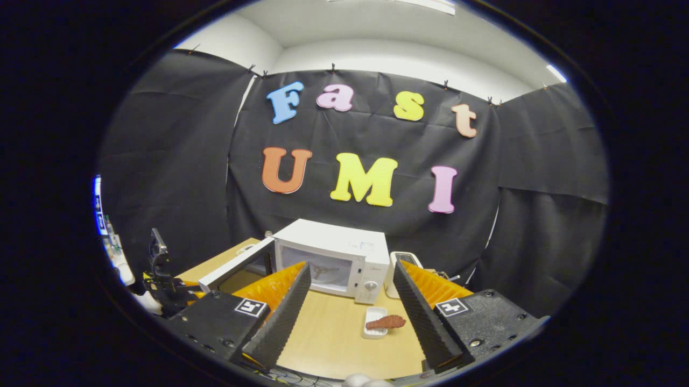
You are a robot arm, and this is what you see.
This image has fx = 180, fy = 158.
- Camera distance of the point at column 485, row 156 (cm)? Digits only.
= 80.6
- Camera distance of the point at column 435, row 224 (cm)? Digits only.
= 91.3
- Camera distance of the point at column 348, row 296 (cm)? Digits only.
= 55.6
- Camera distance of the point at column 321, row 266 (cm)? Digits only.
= 63.1
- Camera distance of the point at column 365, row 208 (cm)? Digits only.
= 98.6
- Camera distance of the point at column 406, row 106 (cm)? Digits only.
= 88.2
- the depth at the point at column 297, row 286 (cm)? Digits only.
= 10.4
